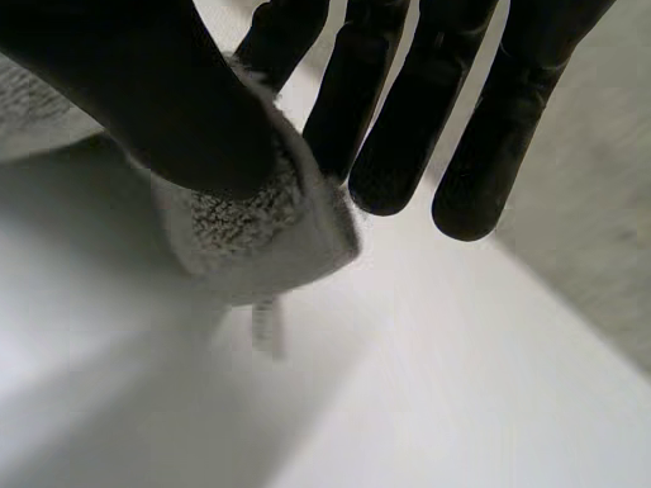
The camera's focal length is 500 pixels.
Give the depth of pixel (486, 285) relative to the camera. Use mm. Roughly is fine. -> 527 millimeters.
Distance between pixel (593, 58) and pixel (606, 156) please
Use mm. Roughly is fine. -> 111 millimeters.
Please determine how far apart pixel (514, 193) and pixel (169, 415) are. Use mm. Roughly is fine. -> 536 millimeters.
Is pixel (593, 58) less than 240 millimeters away from where the picture was taken? -> No.
What is the range offset of pixel (599, 401) behind pixel (372, 316)? Use mm. Roughly is fine. -> 123 millimeters.
